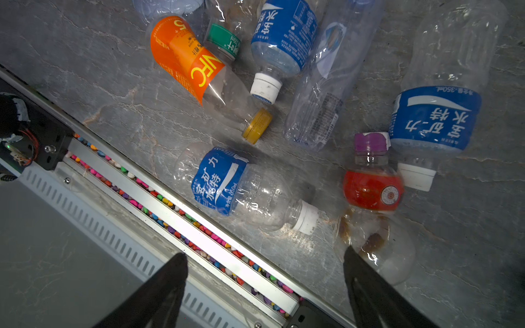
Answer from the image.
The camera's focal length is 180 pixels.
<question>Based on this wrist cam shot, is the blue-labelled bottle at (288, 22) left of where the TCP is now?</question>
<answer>No.</answer>
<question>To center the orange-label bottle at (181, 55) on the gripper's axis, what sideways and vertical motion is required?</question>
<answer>Left by 8.1 cm, up by 9.1 cm.</answer>
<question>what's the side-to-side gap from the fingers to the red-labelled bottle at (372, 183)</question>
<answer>Right by 10.6 cm.</answer>
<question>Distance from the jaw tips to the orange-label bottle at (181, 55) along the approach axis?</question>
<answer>14.5 cm.</answer>
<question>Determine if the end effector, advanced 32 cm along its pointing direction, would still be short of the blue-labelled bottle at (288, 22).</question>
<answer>No.</answer>
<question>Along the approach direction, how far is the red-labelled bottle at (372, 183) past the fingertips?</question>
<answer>8.6 cm.</answer>
